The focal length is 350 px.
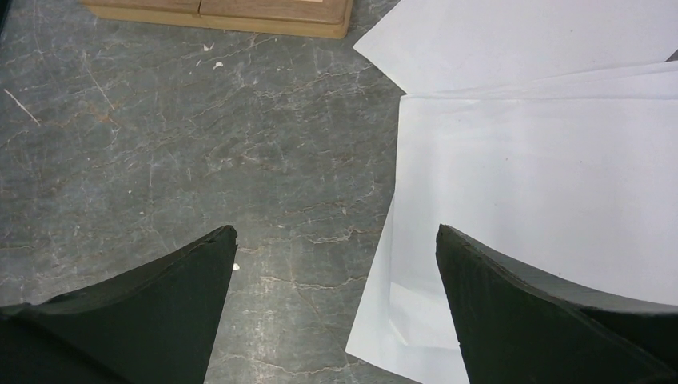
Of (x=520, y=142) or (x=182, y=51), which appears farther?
(x=182, y=51)

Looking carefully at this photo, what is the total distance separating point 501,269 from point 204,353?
0.322 feet

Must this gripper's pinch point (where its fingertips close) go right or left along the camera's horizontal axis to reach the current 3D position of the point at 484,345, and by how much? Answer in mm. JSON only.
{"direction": "right", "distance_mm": 45}

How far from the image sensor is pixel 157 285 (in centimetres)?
8.6

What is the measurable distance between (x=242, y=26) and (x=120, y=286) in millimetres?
325

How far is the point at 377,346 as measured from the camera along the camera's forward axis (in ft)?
0.931

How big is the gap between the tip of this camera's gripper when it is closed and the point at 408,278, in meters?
0.149

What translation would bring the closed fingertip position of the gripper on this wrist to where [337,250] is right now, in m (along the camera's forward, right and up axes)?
(0.153, 0.001, -0.032)

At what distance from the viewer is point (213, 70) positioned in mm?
350

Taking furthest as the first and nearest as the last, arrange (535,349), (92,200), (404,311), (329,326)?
(92,200) → (329,326) → (404,311) → (535,349)

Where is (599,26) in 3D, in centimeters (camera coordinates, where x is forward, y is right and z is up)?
(29.9, 22.9, 14.6)

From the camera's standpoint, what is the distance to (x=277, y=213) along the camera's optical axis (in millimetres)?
316

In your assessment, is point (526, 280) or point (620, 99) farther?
point (620, 99)

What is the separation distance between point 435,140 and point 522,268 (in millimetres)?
219

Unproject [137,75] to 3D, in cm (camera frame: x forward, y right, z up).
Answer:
(36.2, -21.1, 12.5)

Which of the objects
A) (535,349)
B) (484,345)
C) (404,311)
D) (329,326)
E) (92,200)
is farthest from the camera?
(92,200)

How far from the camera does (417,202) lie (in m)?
0.295

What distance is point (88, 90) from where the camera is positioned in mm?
369

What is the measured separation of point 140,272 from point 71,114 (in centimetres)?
37.4

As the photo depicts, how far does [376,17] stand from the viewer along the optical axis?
0.333 metres

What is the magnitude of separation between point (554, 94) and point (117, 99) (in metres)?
0.424

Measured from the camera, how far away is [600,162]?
0.919ft

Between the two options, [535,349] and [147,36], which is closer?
[535,349]

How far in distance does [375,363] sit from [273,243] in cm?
13.3

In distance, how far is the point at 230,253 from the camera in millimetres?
144

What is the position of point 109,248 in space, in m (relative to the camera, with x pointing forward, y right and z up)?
(0.335, -0.222, -0.054)

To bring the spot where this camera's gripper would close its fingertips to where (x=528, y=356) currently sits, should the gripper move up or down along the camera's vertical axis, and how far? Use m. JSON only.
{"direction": "down", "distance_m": 0.020}
